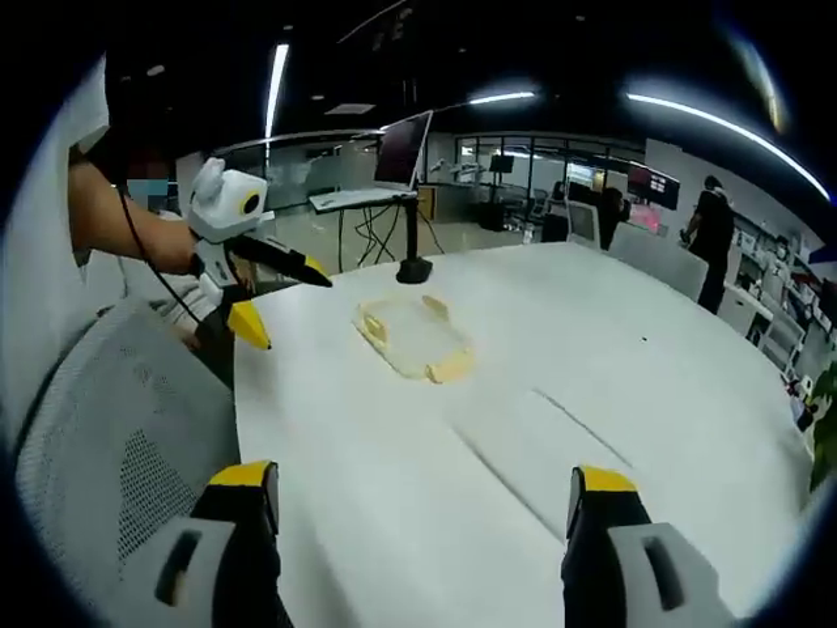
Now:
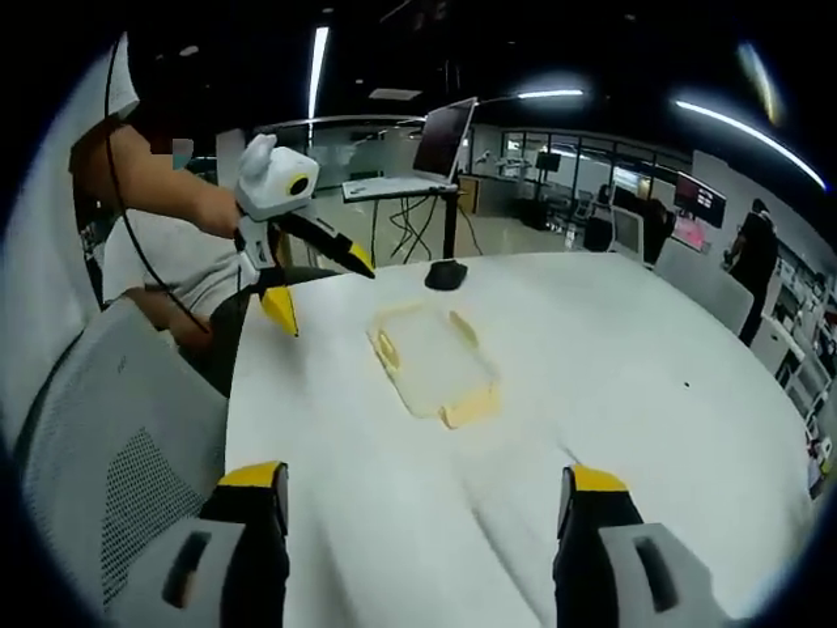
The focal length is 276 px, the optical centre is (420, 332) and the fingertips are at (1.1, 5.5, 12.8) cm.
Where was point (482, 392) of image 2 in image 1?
[459, 354]
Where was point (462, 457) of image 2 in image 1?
[449, 404]
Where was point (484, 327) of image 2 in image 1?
[454, 308]
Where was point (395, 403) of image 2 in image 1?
[386, 369]
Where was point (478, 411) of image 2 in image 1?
[459, 369]
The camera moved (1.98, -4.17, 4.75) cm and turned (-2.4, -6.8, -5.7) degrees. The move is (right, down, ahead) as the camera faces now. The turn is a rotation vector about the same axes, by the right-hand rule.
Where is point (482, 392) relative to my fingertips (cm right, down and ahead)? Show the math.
In image 1: (459, 354)
Lens distortion: small
Without the rotation = (459, 354) rotated by (2.4, 6.8, 5.7) degrees = (491, 348)
Parallax in y = 348 - 392 = -44 px
Pixels from centre = 348 - 332 = 16 px
Depth = (focal length * move down - pixels from centre * move ahead) / parallax = (276 * (-4.17) - 16 * 4.75) / (-44) = (-1150.92 - 76) / (-44) = -1226.92 / (-44) = 27.9 cm
Right of the camera: about 6.5 cm
Down from the camera: about 6.2 cm
From the fingertips = (right, down, depth) - fingertips = (6.5, 6.2, 27.9) - (1.1, 5.5, 12.8) = (5.4, 0.7, 15.1) cm
If I closed now, would that point be between the fingertips? no
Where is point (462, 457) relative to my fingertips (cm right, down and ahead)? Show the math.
In image 1: (449, 404)
Lens distortion: too large to triangulate
Depth by eye: about 21.4 cm
Right of the camera: about 3.5 cm
Down from the camera: about 10.5 cm
From the fingertips = (right, down, depth) - fingertips = (3.5, 10.5, 21.4) - (1.1, 5.5, 12.8) = (2.4, 5.0, 8.6) cm
If I closed now, would that point be between the fingertips? no
